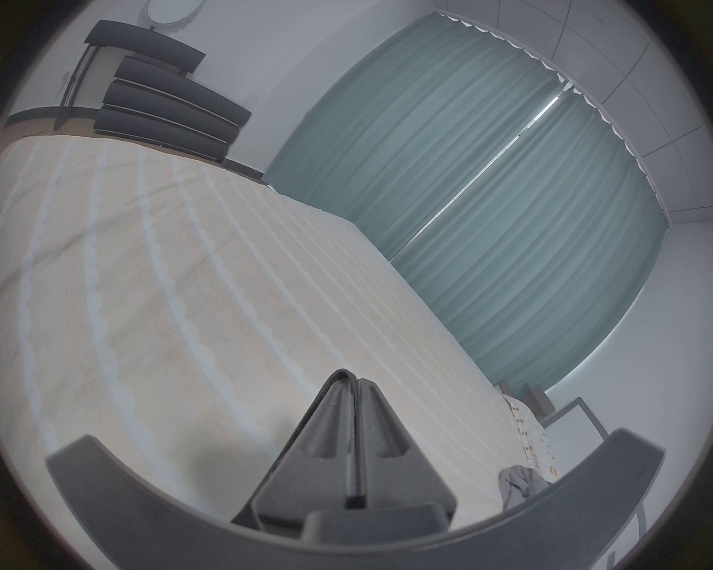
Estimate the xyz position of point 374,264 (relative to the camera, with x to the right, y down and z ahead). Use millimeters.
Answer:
(78, -87, 813)

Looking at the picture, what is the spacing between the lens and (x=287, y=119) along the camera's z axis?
143.2 cm

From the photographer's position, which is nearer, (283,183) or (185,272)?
(185,272)

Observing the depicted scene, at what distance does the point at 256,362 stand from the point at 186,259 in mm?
148

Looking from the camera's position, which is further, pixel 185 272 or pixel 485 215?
pixel 485 215

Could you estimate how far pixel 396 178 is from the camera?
4.247 feet

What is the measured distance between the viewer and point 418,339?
55.2cm

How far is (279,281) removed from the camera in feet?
0.947

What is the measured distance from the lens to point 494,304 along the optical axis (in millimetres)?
1167

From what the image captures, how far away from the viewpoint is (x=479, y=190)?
3.615 feet

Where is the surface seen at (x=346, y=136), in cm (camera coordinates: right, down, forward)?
(-8.1, -125.6, 137.9)

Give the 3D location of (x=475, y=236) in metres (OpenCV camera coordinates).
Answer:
(0.818, -0.332, 1.161)

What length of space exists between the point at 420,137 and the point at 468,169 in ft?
1.395

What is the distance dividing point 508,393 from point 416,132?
2112 millimetres

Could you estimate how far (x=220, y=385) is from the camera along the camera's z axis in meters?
0.131

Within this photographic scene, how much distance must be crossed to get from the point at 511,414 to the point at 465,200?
139.2 cm

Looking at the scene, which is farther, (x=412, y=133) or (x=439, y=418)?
(x=412, y=133)

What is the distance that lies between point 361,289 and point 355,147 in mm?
1420

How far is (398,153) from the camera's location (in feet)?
4.128

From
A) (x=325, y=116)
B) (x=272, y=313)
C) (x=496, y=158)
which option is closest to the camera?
(x=272, y=313)

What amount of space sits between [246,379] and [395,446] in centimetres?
15.7

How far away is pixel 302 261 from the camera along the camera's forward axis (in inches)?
15.15

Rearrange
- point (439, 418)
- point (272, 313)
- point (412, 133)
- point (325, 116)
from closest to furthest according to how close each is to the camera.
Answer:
point (272, 313) < point (439, 418) < point (412, 133) < point (325, 116)
